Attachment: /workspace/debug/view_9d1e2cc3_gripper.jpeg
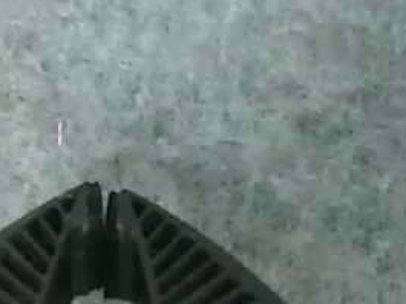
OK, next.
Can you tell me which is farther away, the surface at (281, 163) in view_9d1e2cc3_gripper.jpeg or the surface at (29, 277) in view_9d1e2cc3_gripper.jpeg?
the surface at (281, 163) in view_9d1e2cc3_gripper.jpeg
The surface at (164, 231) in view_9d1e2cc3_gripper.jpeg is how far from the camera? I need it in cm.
11.7 centimetres
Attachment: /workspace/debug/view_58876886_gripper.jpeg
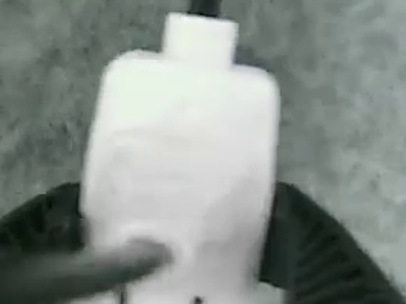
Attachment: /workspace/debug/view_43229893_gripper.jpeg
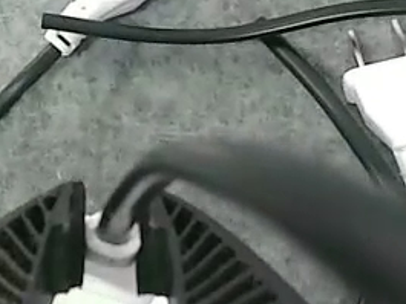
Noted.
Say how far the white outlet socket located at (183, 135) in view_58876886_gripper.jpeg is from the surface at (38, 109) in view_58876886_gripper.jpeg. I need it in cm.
3.2 centimetres
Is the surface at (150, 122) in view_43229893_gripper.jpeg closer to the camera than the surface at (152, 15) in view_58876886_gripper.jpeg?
no
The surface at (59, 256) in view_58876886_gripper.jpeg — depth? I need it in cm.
11.1 centimetres
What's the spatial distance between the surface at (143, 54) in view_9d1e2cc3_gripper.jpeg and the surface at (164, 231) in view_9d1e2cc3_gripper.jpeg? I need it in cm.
4.0 centimetres
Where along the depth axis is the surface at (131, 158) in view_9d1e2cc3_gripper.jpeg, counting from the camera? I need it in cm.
13.8 centimetres
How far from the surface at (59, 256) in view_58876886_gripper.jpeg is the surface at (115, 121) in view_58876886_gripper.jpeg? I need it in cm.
2.4 centimetres
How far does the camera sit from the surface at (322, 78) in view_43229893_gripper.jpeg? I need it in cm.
19.0 centimetres
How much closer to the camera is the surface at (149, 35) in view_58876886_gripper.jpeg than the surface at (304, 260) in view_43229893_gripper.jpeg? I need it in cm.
5.6 centimetres
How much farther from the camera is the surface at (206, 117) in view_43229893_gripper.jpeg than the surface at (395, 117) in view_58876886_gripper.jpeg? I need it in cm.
5.7 centimetres
